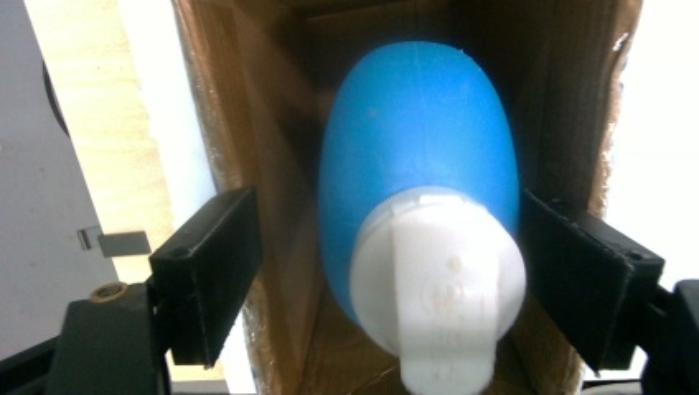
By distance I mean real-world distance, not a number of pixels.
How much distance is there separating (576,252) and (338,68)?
196 mm

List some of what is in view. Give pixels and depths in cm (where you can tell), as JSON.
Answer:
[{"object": "white cap", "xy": [437, 280]}, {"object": "blue bottle", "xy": [416, 148], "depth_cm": 6.9}]

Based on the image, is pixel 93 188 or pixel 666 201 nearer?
pixel 666 201

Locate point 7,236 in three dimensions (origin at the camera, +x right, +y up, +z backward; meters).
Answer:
(-1.110, -0.125, -1.152)

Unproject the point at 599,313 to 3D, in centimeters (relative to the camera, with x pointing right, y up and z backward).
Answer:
(4.8, -2.2, -6.8)

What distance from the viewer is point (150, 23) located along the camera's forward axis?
250mm

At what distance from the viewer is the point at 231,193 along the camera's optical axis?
0.284 ft

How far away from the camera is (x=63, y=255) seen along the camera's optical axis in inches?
45.66

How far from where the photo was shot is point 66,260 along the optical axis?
1.164 m

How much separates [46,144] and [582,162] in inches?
53.98

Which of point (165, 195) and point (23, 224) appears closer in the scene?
point (165, 195)

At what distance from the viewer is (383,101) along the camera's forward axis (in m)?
0.074

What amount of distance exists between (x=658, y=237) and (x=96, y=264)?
1400 mm

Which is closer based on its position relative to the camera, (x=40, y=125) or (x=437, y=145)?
(x=437, y=145)

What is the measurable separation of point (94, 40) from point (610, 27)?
0.320 metres

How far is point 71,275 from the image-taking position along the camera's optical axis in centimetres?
117.9

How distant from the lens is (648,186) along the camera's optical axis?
0.248 m

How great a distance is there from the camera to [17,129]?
1.048m
